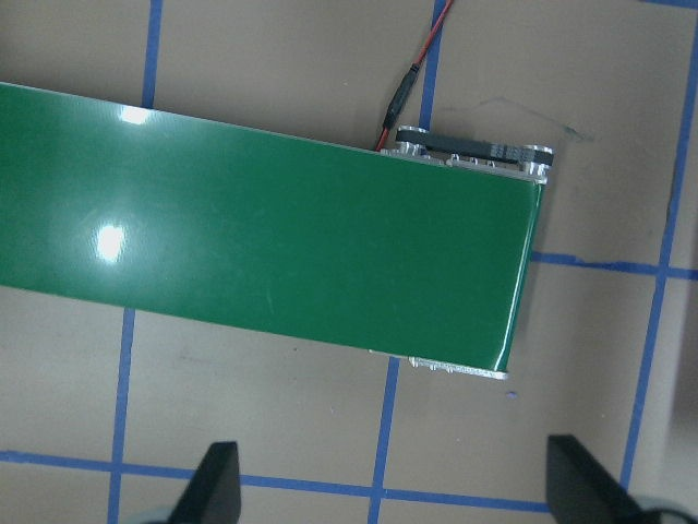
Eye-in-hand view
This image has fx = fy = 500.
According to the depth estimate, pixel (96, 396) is 46.3 centimeters from the camera.
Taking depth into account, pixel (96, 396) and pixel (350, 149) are 32.5 centimeters apart.
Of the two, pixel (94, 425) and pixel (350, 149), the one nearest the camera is pixel (350, 149).
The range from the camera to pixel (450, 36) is 44.2 centimeters.
